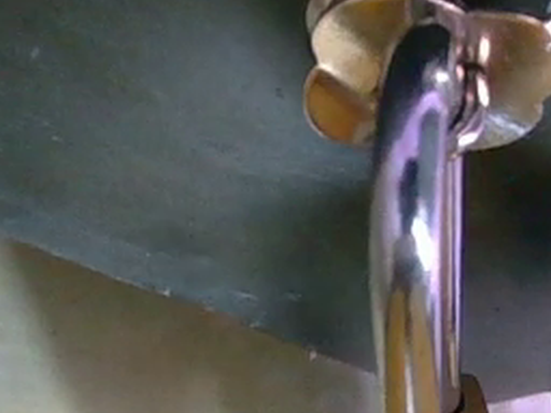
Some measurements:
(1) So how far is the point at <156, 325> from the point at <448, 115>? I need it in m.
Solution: 0.09
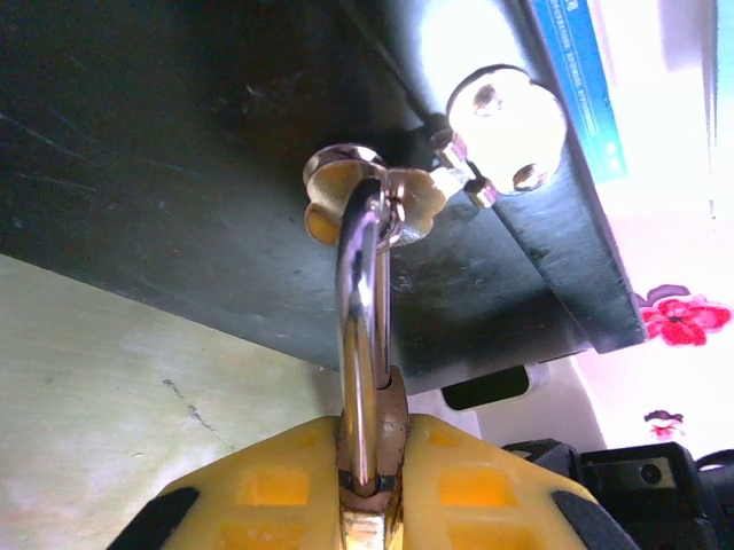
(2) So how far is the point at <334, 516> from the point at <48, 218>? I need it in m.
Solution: 0.08
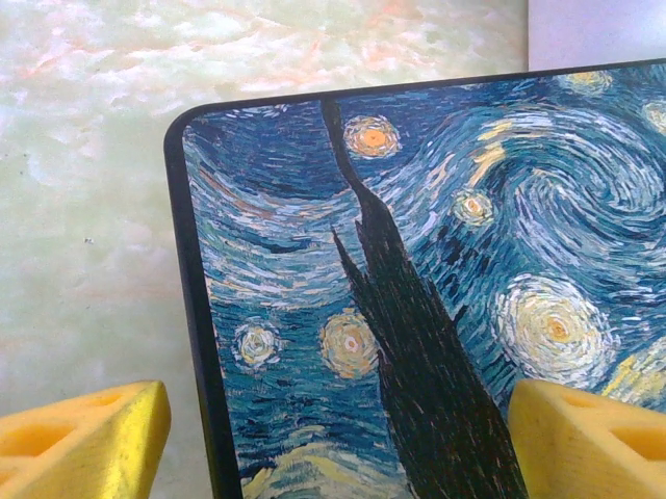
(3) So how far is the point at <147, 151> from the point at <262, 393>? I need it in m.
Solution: 0.17
